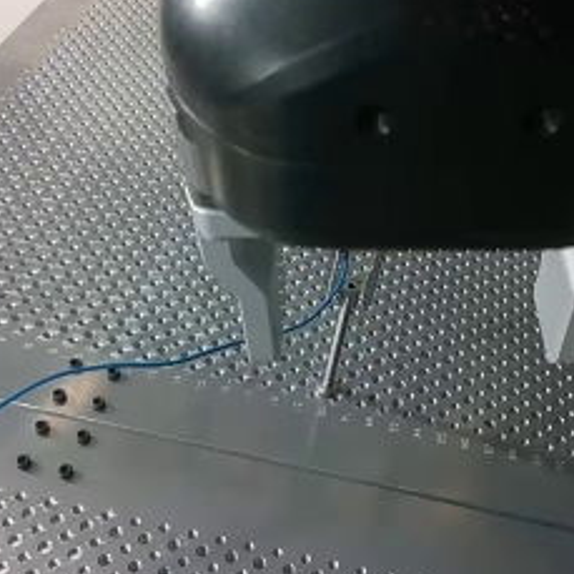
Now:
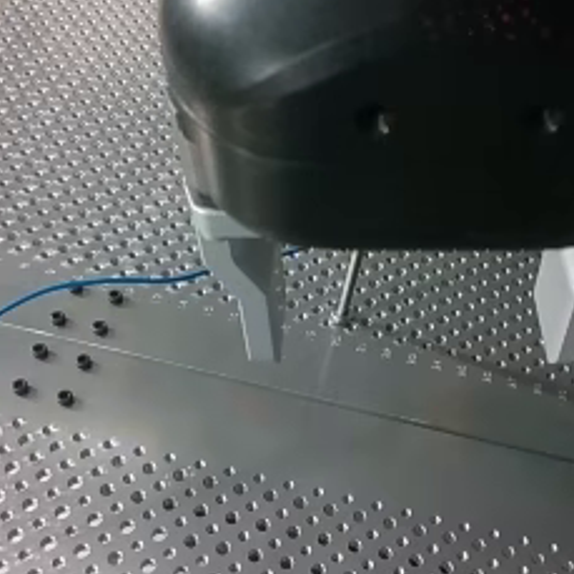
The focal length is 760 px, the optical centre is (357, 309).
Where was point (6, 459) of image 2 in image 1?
[9, 532]
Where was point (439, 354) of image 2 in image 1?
[420, 422]
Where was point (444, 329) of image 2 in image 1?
[424, 398]
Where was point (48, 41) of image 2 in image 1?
[51, 132]
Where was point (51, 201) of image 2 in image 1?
[53, 284]
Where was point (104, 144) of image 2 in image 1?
[103, 228]
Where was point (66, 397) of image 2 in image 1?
[66, 471]
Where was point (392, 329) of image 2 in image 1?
[374, 399]
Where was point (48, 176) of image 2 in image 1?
[51, 259]
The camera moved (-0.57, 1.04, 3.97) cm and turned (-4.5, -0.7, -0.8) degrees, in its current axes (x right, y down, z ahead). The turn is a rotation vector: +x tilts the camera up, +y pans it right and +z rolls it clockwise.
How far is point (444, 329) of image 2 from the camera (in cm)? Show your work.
Same point in image 1: (424, 398)
Lens distortion: small
Corrected for the turn = (424, 398) rotated by (4.5, 0.7, 0.8) degrees = (432, 339)
Shift in x = 432 − 444 = -12 px
Pixels from centre = 432 − 357 = 75 px
Depth = (focal length × move right − pixels from centre × move ahead) ÷ shift = (760 × (-0.57) − 75 × 3.97) ÷ (-12) = (-433.2 − 297.75) ÷ (-12) = -730.95 ÷ (-12) = 60.9 cm
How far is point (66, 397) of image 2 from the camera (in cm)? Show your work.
Same point in image 1: (66, 471)
Lens distortion: small
Corrected for the turn = (66, 471) rotated by (4.5, 0.7, 0.8) degrees = (79, 405)
Shift in x = 79 − 66 = 13 px
Pixels from centre = 79 − 357 = -278 px
Depth = (focal length × move right − pixels from centre × move ahead) ÷ shift = (760 × (-0.57) − (-278) × 3.97) ÷ 13 = (-433.2 − (-1103.66)) ÷ 13 = 670.46 ÷ 13 = 51.6 cm
